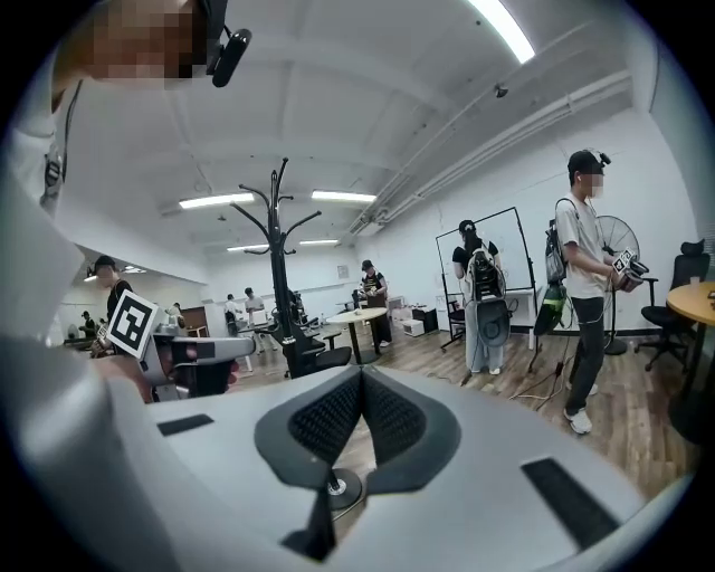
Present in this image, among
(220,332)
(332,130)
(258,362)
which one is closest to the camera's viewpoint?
(332,130)

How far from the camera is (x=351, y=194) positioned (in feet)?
9.459

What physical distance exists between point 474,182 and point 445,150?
0.867m

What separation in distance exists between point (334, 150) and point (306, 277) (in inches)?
165.06

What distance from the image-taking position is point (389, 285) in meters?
5.141

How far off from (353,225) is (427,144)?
299.5 centimetres

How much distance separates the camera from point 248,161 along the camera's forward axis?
2297 mm

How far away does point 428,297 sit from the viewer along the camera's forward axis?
147.96 inches

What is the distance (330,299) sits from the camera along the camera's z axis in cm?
608.5

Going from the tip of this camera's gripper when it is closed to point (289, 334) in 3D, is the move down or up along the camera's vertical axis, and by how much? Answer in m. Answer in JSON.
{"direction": "down", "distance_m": 0.149}

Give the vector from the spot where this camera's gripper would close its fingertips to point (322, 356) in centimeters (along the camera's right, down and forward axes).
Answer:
(-44.3, 74.2, 168.3)

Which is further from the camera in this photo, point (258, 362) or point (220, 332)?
point (220, 332)

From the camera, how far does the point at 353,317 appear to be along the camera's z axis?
2430 millimetres

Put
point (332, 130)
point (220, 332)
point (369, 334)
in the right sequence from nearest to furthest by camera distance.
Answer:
point (332, 130) < point (369, 334) < point (220, 332)

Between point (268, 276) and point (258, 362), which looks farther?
point (268, 276)

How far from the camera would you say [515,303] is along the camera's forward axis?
1902 mm

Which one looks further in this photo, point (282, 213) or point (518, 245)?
point (282, 213)

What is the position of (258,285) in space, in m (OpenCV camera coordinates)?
(-3.438, -0.007, 5.117)

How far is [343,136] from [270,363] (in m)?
4.397

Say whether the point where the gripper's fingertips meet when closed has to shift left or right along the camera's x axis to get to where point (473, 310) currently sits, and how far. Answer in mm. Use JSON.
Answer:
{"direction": "right", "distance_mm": 1084}

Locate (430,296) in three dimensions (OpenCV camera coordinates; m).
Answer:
(1.537, 0.248, 3.701)

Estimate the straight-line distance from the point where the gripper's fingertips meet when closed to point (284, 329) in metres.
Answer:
0.637

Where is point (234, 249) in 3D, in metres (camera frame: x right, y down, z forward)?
(-3.777, -1.057, 4.253)

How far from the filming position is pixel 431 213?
11.191 ft

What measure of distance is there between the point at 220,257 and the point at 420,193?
6160mm

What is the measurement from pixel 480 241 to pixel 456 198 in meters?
1.947

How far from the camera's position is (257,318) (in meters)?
3.116
